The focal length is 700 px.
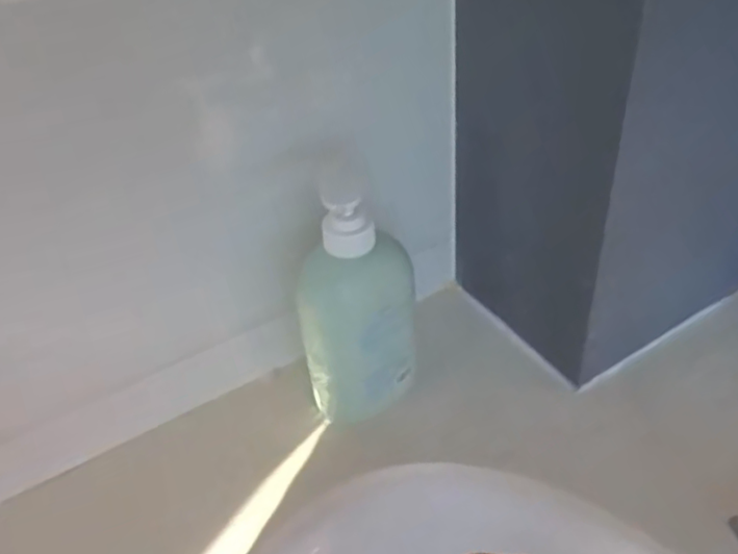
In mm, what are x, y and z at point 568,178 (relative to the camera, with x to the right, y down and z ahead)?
(137, -67, 479)

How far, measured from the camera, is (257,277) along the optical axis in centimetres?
56.5

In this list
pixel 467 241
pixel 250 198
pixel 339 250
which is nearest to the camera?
pixel 339 250

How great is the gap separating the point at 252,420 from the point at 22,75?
1.050ft

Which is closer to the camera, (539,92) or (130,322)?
(539,92)

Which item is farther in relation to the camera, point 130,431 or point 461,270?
point 461,270

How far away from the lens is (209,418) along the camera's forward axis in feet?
1.930

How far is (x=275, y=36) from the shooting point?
22.13 inches

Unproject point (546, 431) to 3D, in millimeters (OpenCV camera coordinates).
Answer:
(136, 118, 535)

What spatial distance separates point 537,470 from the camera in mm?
522

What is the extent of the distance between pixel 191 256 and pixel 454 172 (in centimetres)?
23.3

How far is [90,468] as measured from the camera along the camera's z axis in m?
0.554

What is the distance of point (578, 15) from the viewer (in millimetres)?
442

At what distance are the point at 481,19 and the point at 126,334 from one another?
0.352 metres

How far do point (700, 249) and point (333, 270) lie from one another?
0.298m

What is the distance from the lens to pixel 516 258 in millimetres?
553

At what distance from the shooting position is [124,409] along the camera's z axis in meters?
0.553

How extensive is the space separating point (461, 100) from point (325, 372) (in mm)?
238

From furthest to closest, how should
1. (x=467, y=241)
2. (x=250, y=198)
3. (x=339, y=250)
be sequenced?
1. (x=467, y=241)
2. (x=250, y=198)
3. (x=339, y=250)

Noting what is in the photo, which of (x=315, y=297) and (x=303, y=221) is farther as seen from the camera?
(x=303, y=221)

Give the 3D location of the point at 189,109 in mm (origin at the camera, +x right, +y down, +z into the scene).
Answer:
(-151, -141, 589)

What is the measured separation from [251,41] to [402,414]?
0.319 meters

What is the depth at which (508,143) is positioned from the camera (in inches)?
20.73
